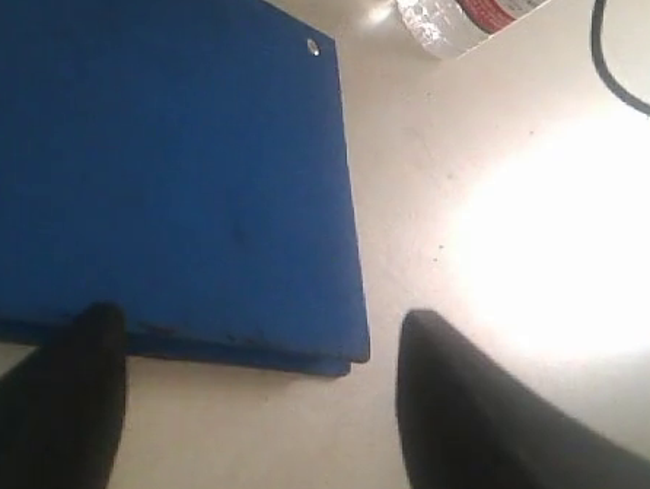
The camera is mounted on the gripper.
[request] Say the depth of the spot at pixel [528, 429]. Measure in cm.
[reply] The estimated depth of the spot at pixel [528, 429] from the camera is 8.4 centimetres.
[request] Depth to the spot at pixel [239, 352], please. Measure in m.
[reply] The spot at pixel [239, 352] is at a depth of 0.235 metres.
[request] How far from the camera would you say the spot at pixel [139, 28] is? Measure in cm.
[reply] The spot at pixel [139, 28] lies at roughly 24.6 centimetres from the camera.
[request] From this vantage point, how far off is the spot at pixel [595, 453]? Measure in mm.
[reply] From the lens, the spot at pixel [595, 453] is about 79 millimetres away.
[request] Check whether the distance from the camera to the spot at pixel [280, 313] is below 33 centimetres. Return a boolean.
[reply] true
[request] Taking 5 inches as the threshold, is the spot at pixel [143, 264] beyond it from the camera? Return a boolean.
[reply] true
